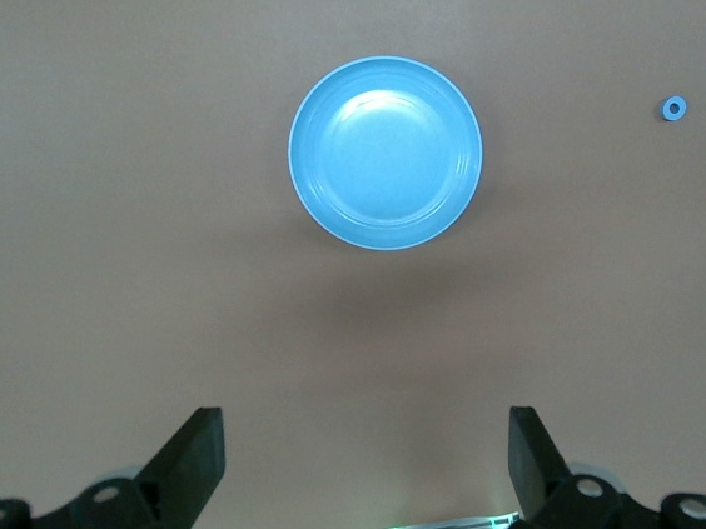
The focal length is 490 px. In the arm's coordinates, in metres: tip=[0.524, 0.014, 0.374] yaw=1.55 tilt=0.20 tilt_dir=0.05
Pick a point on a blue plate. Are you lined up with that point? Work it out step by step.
Blue plate: pixel (387, 150)
Spot straight below the gripper: (383, 195)
Offset right in the picture ≈ 0.005 m
Offset up in the picture ≈ 0.047 m
Picture right, in the arm's axes = (cos(yaw), sin(yaw)) = (cos(1.55), sin(1.55)) = (0.021, 1.000)
Picture up, in the arm's axes = (-sin(yaw), cos(yaw)) = (-1.000, 0.021)
Move = offset right · picture right + offset up · picture up = 0.005 · (0.021, 1.000) + 0.047 · (-1.000, 0.021) = (-0.047, 0.006) m
Goal = tip + move = (0.524, 0.014) + (-0.047, 0.006) = (0.477, 0.020) m
Length of the move = √((-0.047)² + 0.006²) = 0.047 m
Lined up (within 0.02 m)? 0.047 ≥ 0.02, so no
